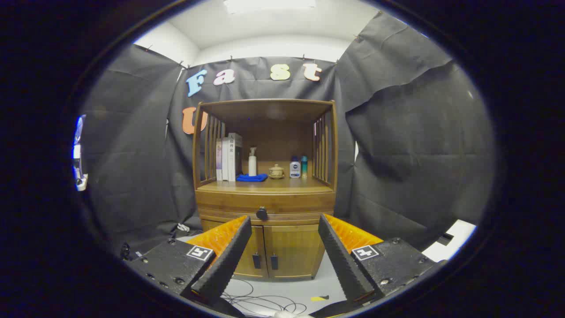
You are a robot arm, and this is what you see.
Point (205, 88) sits 107cm from the camera.
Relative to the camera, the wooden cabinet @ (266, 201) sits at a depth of 49cm.
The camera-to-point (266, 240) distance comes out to 49cm.
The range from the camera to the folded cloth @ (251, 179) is 70cm.
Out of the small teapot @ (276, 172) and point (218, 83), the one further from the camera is point (218, 83).
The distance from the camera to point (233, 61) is 111cm.
